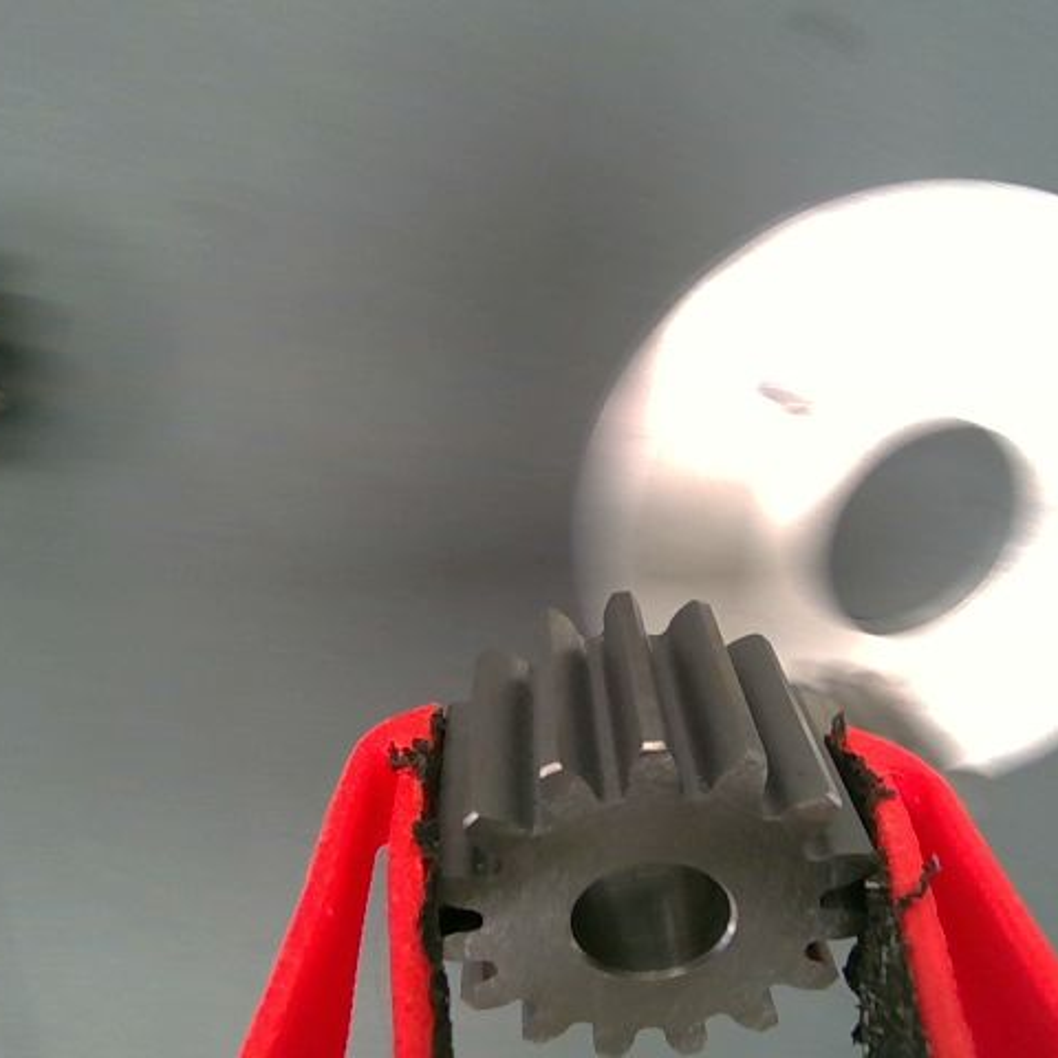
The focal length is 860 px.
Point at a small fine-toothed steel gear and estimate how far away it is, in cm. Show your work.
Location: (657, 847)
Edges: (439, 824), (860, 824)
Apparent size = 860 − 439 = 421 px
Actual size ≈ 3.8 cm
Distance from the camera = focal length × actual size / apparent size = 860 × 3.8 / 421 = 7.8 cm
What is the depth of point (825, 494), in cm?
18.3
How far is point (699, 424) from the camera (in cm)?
17.6
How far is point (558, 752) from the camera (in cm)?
7.5
